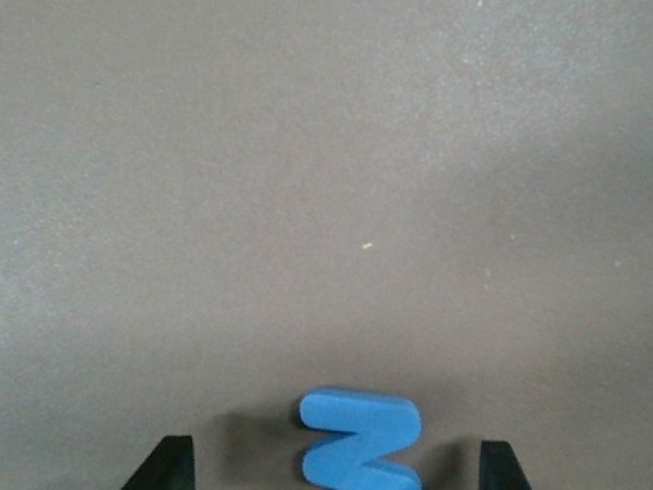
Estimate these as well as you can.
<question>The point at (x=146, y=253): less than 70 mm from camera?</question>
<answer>no</answer>
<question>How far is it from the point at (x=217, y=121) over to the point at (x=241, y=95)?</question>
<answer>roughly 9 mm</answer>
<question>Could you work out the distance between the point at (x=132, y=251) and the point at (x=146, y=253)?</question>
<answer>roughly 4 mm</answer>
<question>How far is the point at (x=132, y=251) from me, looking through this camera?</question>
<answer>roughly 163 mm</answer>
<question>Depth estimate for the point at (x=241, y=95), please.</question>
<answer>roughly 161 mm</answer>
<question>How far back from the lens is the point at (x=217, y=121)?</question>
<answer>roughly 162 mm</answer>
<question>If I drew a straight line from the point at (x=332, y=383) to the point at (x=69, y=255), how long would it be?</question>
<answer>roughly 78 mm</answer>
